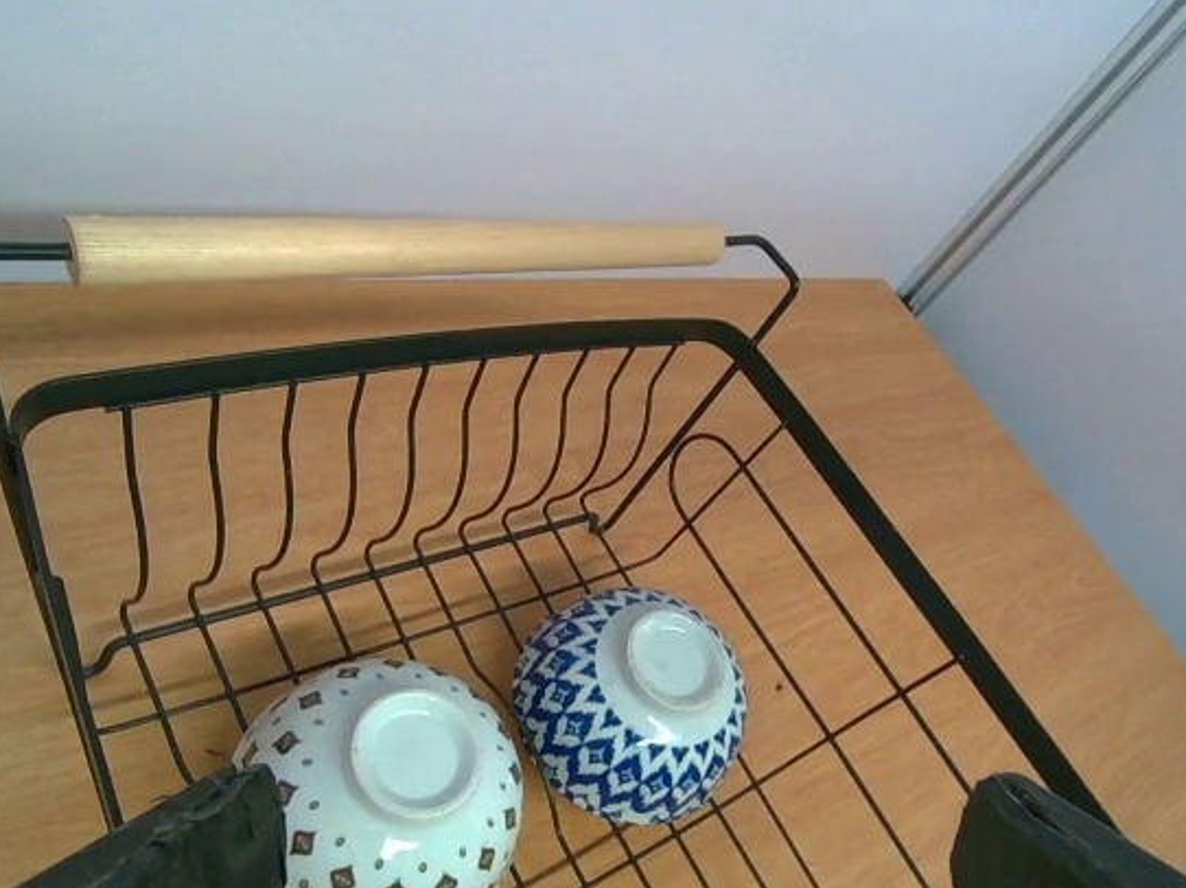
Operator: Of the two, the speckled bowl at 397,773 and the blue-and-white bowl at 626,685, which is closest to the camera?
Robot: The speckled bowl.
Operator: Can you measure the blue-and-white bowl at 626,685 to the speckled bowl at 397,773? Round it.
Robot: 11 cm.
Operator: For my lab report, what is the width of the blue-and-white bowl at 626,685? Round it.
Robot: 10 cm.
